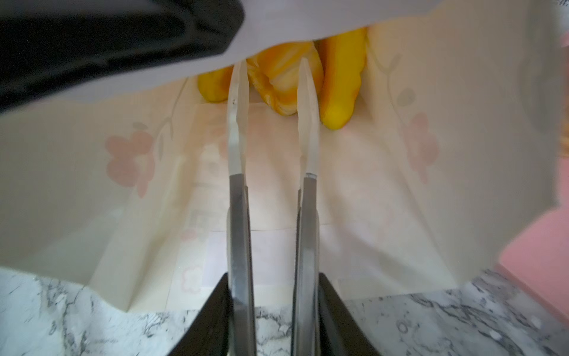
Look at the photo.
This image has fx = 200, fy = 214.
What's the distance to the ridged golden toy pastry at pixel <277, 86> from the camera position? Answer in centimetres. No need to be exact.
Its depth is about 20 cm.
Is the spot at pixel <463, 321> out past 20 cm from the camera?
no
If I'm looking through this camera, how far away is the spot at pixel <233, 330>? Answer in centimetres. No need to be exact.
That's 7 cm.
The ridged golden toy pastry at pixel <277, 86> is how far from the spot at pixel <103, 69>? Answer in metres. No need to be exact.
It comes to 0.16 m.
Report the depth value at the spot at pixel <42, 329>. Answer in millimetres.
174 mm, roughly.
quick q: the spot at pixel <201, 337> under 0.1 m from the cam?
yes
